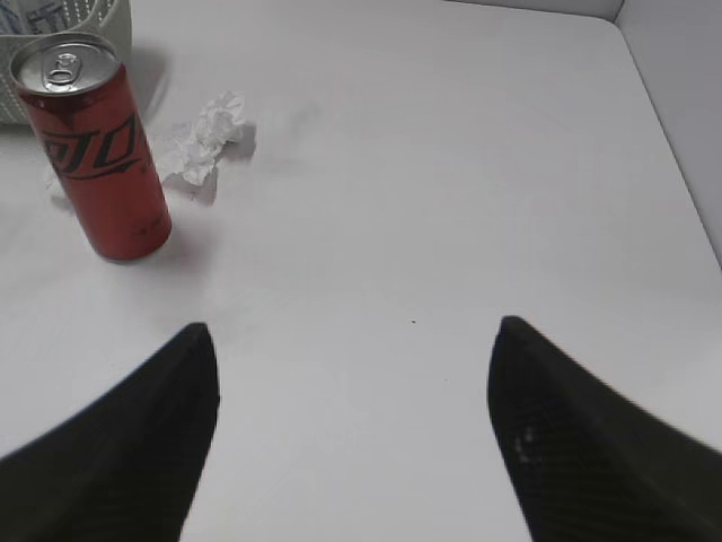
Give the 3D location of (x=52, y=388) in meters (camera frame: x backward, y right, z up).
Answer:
(-0.324, -0.181, -0.080)

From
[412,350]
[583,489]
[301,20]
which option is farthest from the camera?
[301,20]

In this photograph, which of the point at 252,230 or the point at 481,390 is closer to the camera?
the point at 481,390

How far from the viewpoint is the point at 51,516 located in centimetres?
5.8

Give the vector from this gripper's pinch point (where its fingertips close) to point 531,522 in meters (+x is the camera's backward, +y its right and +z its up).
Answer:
(0.019, 0.032, -0.024)

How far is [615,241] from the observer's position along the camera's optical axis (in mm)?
427

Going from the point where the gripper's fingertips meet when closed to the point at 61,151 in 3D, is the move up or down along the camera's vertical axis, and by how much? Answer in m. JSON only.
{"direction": "up", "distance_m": 0.079}

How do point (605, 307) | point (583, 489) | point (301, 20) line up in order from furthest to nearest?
point (301, 20)
point (605, 307)
point (583, 489)

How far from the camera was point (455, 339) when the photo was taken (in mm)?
363

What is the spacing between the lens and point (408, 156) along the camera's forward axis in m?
0.473

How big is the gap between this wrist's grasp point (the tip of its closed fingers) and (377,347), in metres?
0.237

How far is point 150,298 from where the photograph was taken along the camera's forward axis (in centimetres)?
36.7

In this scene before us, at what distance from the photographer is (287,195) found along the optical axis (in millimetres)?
434

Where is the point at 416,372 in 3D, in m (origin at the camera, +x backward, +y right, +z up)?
(-0.346, 0.033, -0.076)

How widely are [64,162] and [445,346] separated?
250mm

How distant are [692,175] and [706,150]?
0.024 meters

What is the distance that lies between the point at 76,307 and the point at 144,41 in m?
0.311

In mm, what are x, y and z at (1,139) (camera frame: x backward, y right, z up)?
(-451, -293, 90)

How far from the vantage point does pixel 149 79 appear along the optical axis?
513 mm

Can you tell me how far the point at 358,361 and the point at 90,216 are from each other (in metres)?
0.190

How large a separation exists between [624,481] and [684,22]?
1.860 feet

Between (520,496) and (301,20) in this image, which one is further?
(301,20)

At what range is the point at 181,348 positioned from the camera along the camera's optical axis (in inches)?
4.08

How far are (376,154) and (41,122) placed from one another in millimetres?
255

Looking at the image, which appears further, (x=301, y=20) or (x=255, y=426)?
(x=301, y=20)

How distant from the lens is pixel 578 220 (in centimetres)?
43.7

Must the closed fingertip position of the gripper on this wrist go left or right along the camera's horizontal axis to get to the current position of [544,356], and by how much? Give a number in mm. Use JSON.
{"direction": "right", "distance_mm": 34}
